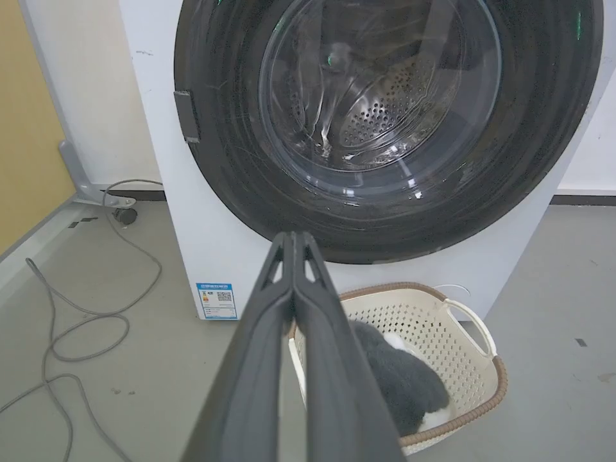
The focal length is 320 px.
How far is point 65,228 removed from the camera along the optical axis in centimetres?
97.8

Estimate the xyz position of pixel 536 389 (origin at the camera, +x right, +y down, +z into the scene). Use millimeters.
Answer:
(435, 303, 597)

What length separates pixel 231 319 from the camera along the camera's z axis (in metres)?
0.668

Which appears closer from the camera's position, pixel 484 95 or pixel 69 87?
pixel 484 95

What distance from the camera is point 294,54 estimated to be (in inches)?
15.70

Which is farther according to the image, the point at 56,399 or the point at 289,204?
the point at 56,399

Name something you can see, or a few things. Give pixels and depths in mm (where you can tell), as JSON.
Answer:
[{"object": "white washing machine", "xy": [181, 212], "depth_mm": 503}, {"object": "cream perforated basket", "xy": [457, 320]}]

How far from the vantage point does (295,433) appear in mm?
530

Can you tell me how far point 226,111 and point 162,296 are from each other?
551mm

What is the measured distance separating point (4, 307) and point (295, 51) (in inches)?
35.47

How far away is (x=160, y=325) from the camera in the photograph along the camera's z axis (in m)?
0.698

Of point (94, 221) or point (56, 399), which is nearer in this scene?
point (56, 399)

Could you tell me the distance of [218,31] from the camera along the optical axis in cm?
33.1

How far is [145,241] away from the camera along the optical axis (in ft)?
3.061

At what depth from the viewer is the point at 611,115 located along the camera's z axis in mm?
946

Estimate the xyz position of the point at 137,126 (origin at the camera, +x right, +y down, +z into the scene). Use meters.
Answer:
(-0.535, -0.327, 0.958)

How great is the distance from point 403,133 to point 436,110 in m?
0.055

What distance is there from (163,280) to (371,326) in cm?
53.4
